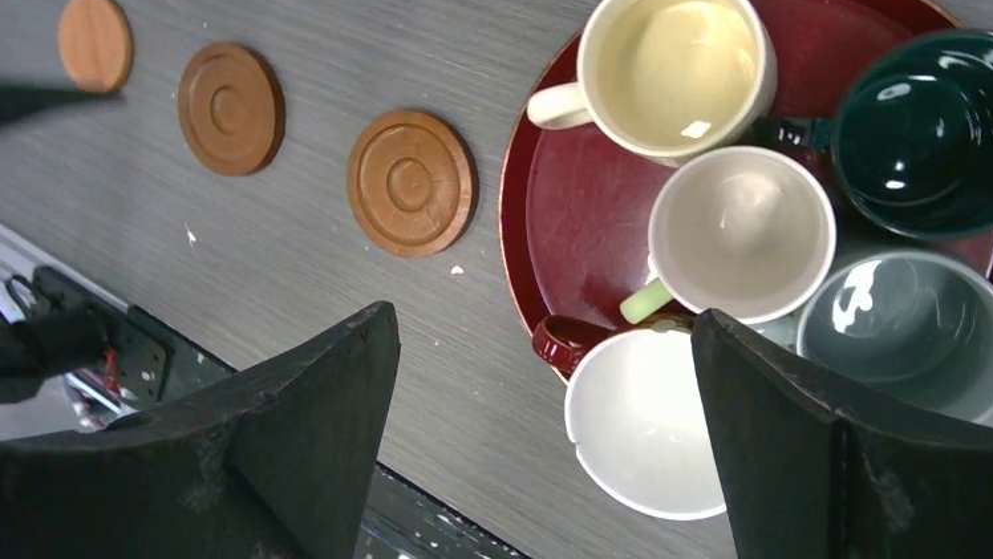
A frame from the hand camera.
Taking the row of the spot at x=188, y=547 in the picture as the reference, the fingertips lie above it.
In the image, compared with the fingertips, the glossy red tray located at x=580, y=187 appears higher.
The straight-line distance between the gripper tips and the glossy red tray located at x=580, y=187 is 250 mm.
